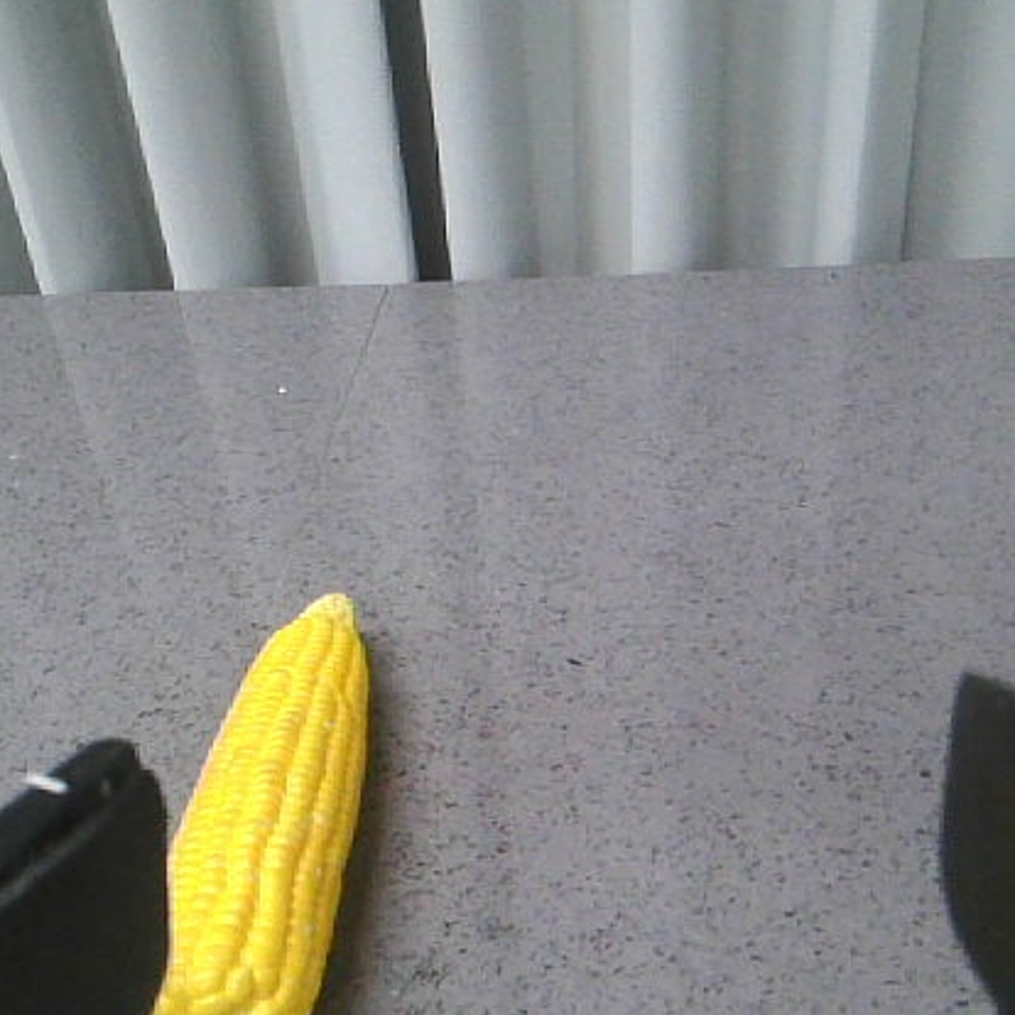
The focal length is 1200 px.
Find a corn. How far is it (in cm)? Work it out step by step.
Pixel: (261, 847)
Endpoints: (181, 826), (344, 860)
Size in pixels = sqrt((344 - 181)^2 + (860 - 826)^2) = 167 px
Physical size: about 4.5 cm
Distance = focal length * physical size / size in pixels = 1200 * 4.5 / 167 = 32.3 cm
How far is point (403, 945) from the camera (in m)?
0.35
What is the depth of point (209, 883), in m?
0.30
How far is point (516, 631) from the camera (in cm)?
46.0
